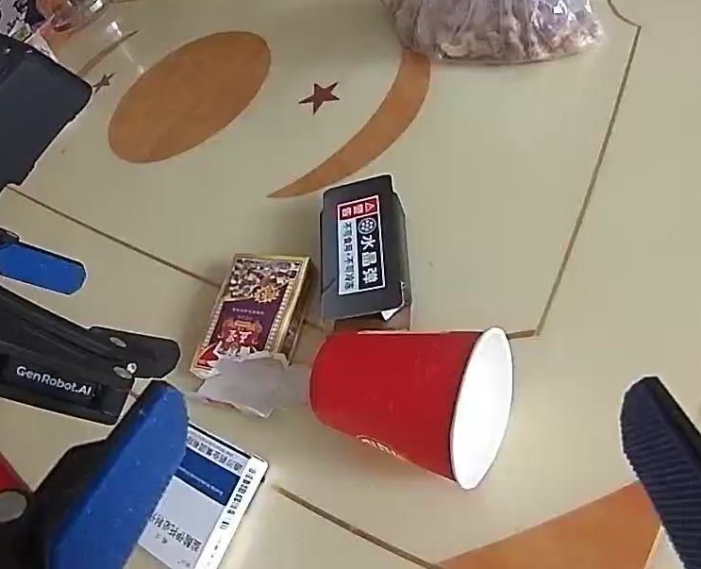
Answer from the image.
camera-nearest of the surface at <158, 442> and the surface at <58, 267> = surface at <158, 442>
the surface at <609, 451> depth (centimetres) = 26.5
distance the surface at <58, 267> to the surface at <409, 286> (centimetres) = 19.9
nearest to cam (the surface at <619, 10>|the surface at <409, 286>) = surface at <409, 286>
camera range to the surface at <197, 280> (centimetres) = 42.7
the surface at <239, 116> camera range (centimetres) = 51.4
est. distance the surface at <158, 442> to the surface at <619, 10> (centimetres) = 48.0
